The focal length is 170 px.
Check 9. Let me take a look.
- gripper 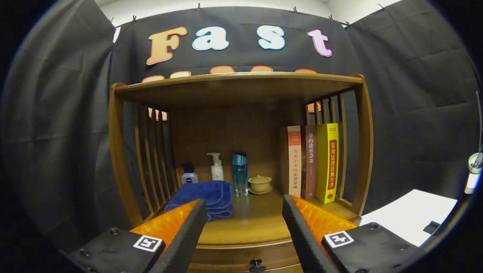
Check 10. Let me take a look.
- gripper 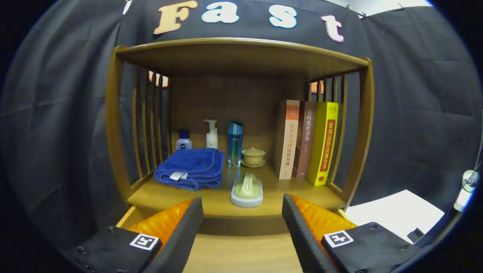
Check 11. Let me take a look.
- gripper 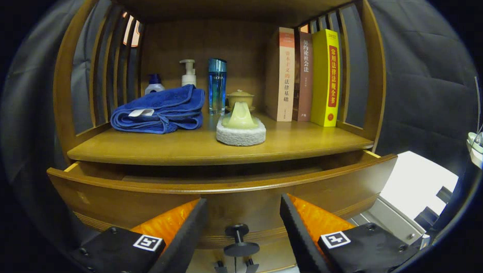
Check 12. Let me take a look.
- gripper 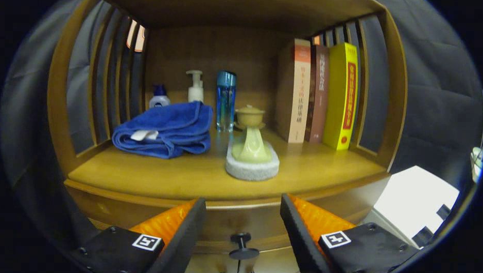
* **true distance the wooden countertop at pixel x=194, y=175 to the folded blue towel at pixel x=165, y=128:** 11.5 centimeters
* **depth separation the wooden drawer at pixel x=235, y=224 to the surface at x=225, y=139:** 21.6 centimeters
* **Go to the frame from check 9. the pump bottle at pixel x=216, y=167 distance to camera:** 60.0 centimeters
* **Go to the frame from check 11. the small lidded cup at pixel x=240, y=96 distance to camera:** 44.9 centimeters
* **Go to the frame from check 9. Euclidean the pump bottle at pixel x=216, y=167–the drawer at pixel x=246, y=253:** 36.8 centimeters
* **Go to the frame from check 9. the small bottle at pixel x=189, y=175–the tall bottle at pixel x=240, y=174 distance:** 18.8 centimeters
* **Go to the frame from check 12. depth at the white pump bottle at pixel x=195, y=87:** 43.8 centimeters
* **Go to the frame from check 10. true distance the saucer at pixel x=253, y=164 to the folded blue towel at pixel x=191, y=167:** 23.5 centimeters
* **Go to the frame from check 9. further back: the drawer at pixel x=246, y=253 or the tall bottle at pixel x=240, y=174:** The tall bottle
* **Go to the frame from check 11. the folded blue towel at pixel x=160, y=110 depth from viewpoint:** 28.6 centimeters
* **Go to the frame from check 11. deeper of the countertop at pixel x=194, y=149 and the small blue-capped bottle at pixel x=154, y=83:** The small blue-capped bottle
